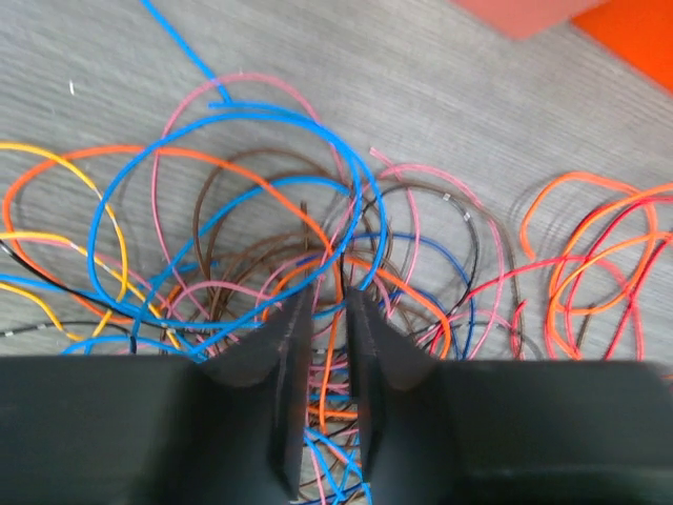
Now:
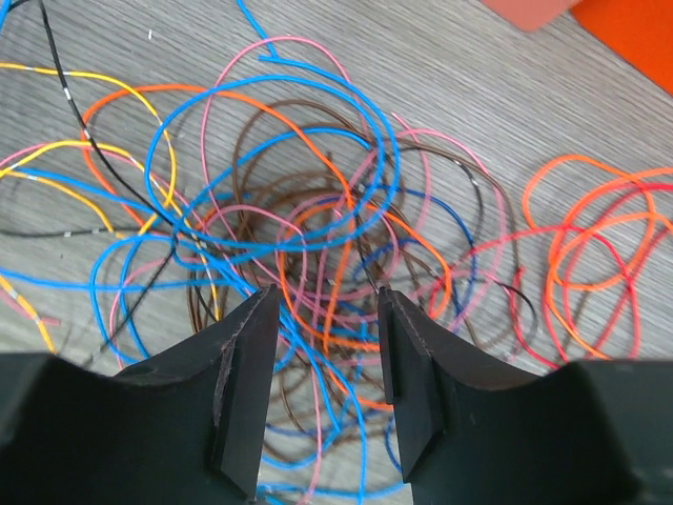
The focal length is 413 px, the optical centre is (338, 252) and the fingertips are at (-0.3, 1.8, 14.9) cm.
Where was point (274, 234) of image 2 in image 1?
[252, 301]
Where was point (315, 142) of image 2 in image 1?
[286, 193]
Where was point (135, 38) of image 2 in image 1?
[54, 94]
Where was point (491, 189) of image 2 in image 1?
[485, 221]
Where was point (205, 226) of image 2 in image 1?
[171, 307]
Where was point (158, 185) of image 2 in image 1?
[108, 269]
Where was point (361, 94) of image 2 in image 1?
[333, 132]
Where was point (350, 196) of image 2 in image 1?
[332, 250]
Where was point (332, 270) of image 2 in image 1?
[322, 338]
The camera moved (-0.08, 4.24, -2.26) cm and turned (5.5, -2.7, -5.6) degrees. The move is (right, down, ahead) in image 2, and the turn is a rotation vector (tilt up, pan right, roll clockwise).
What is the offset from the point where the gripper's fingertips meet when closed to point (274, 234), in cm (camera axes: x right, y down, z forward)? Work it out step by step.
Match in image 1: (252, 301)
Lens distortion: small
With the camera's turn undone = (252, 301) rotated by (-5.5, 2.7, 5.6) degrees = (265, 333)
Disparity in y = 333 - 234 = 99 px
Pixels from centre = 333 - 252 = 81 px
Depth = (focal length * move down - pixels from centre * move ahead) / disparity = (413 * 4.24 - 81 * (-2.26)) / 99 = (1751.12 - (-183.06)) / 99 = 1934.18 / 99 = 19.5 cm
Right of the camera = (x - centre x) * depth / focal length = (274 - 338) * 19.5 / 413 = -3.0 cm
Down from the camera = (y - centre y) * depth / focal length = (234 - 252) * 19.5 / 413 = -0.8 cm
Offset = (right, down, depth) - fingertips = (-3.0, -0.8, 19.5) - (-0.3, 1.8, 14.9) = (-2.7, -2.6, 4.6) cm
Is that point where the fingertips would close? no
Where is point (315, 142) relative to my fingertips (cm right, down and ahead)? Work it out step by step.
Match in image 1: (286, 193)
Lens distortion: small
With the camera's turn undone = (286, 193) rotated by (-5.5, 2.7, 5.6) degrees = (310, 229)
Disparity in y = 229 - 142 = 87 px
Pixels from centre = 229 - 252 = -23 px
Depth = (focal length * move down - pixels from centre * move ahead) / disparity = (413 * 4.24 - (-23) * (-2.26)) / 87 = (1751.12 - 51.98) / 87 = 1699.14 / 87 = 19.5 cm
Right of the camera = (x - centre x) * depth / focal length = (315 - 338) * 19.5 / 413 = -1.1 cm
Down from the camera = (y - centre y) * depth / focal length = (142 - 252) * 19.5 / 413 = -5.2 cm
Offset = (right, down, depth) - fingertips = (-1.1, -5.2, 19.5) - (-0.3, 1.8, 14.9) = (-0.8, -7.0, 4.6) cm
Is that point where the fingertips would close? no
